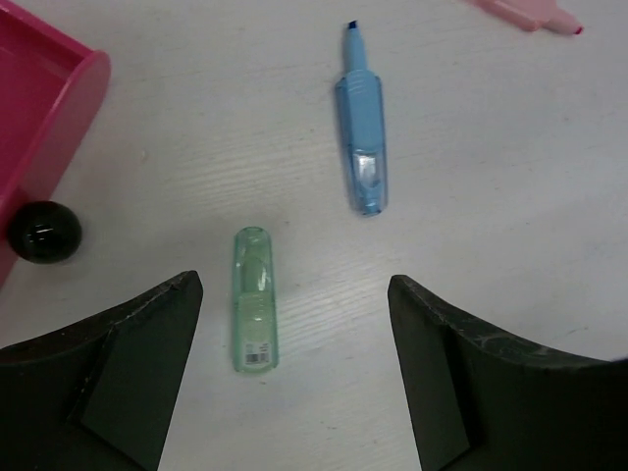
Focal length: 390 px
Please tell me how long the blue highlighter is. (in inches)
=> 4.7
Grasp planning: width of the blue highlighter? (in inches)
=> 1.1
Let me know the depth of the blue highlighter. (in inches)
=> 9.1
